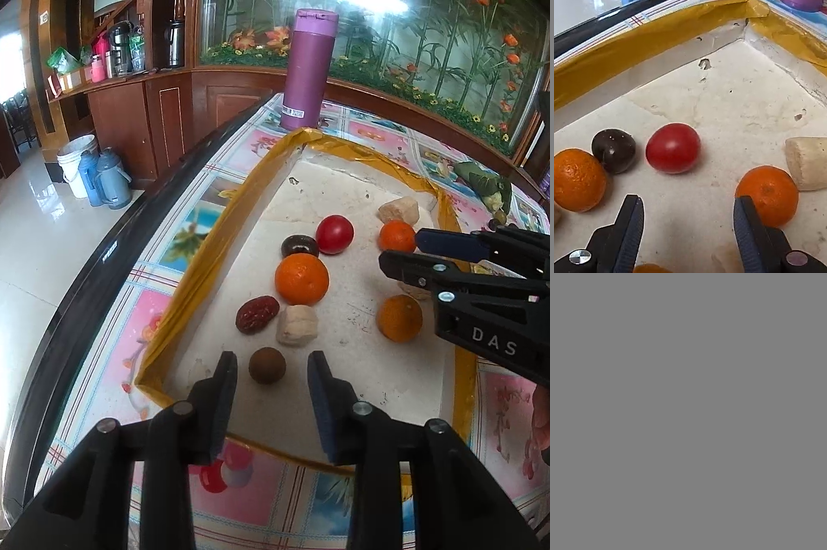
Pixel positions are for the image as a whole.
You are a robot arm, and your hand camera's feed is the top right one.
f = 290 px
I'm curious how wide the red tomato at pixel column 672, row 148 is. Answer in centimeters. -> Probably around 3.2 cm.
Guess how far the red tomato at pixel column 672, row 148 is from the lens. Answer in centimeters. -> The red tomato at pixel column 672, row 148 sits about 16.1 cm away.
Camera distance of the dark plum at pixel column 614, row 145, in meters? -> Roughly 0.166 m from the viewpoint.
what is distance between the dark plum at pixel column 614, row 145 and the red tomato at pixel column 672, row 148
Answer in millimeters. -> About 35 mm.
